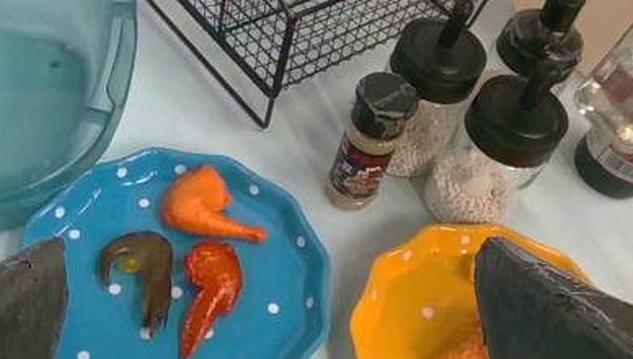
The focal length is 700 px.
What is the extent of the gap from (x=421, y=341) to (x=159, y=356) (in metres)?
0.17

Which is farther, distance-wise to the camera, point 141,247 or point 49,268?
point 141,247

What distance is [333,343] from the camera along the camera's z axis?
0.46m

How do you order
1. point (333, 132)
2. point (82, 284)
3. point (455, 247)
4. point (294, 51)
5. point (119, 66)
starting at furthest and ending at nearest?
1. point (294, 51)
2. point (333, 132)
3. point (455, 247)
4. point (119, 66)
5. point (82, 284)

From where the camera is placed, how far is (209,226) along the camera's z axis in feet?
1.51

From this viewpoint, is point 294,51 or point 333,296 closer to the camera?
point 333,296

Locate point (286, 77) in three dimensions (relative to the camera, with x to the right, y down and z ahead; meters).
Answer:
(-0.026, -0.084, 0.581)

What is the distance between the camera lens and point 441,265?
0.49m

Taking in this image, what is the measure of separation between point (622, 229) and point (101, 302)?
1.307 ft

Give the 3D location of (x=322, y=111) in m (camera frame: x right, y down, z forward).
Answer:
(0.003, -0.055, 0.573)

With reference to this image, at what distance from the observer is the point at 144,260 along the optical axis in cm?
44.3

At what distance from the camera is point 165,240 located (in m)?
0.46

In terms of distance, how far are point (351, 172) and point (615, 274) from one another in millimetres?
218

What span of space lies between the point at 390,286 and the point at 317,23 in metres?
0.27

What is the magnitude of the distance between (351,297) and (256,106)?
0.18m

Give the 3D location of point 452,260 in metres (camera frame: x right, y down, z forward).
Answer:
(0.094, 0.056, 0.498)

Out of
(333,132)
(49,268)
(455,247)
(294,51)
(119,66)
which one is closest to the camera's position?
(49,268)

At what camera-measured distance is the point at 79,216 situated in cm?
45.8

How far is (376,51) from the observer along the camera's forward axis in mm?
630

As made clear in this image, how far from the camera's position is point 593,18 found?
2.062 ft

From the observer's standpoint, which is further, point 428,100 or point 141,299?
point 428,100

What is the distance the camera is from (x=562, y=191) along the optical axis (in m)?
0.57

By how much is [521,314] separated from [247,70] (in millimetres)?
449
